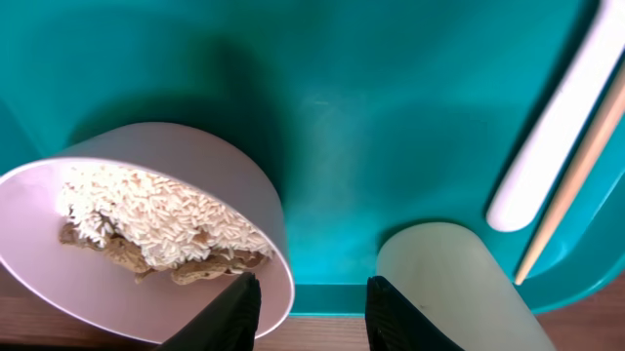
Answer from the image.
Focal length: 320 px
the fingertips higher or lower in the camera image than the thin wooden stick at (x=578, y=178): Lower.
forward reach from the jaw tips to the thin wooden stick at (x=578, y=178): 5.6 cm.
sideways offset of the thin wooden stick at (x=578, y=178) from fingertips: Right by 12.0 cm.
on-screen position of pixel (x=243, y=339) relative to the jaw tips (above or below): Below.
